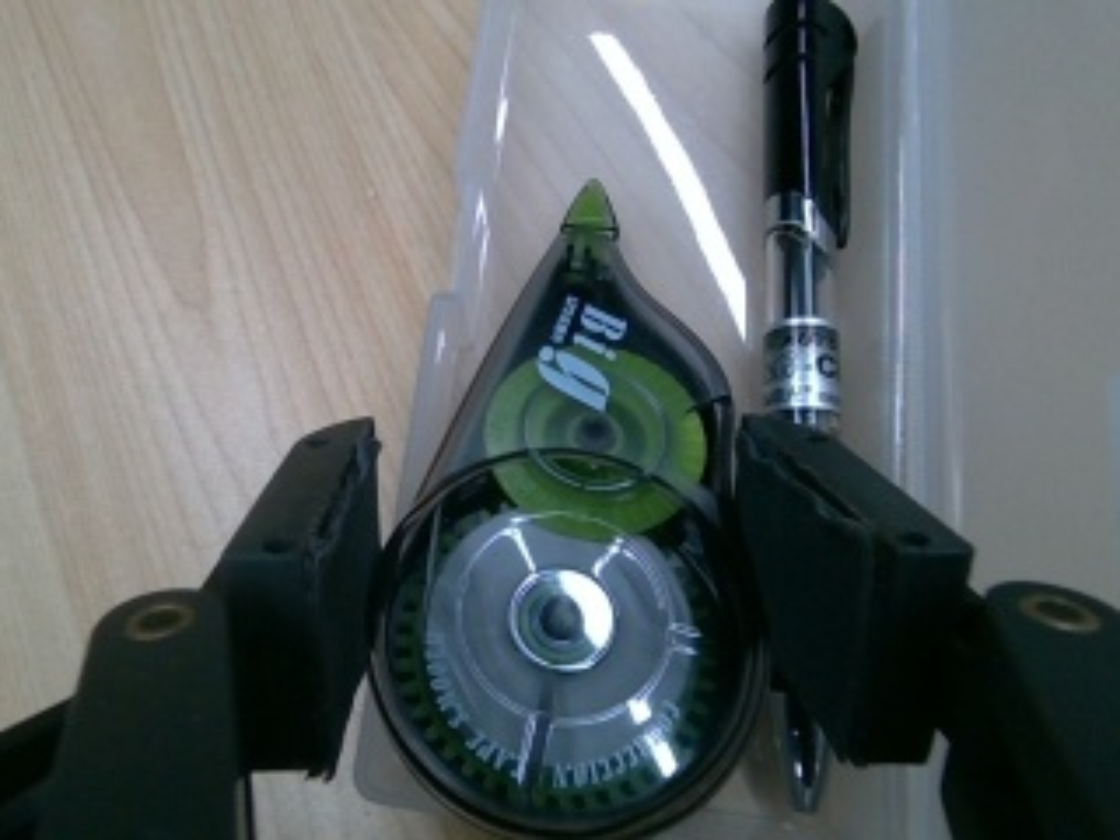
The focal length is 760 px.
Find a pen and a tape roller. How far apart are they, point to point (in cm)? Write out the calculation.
Pen: at (806, 229), depth ≈ 12.9 cm
Tape roller: at (565, 579), depth ≈ 8.5 cm
Offset in the image plane ≈ 6.8 cm
Depth offset = 12.9 - 8.5 = 4.4 cm
Distance = √(offset in the image plane² + depth offset²) = √(6.8² + 4.4²) = 8.1 cm
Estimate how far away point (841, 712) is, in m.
0.073
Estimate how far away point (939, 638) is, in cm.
6.8
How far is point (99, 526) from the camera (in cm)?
13.4
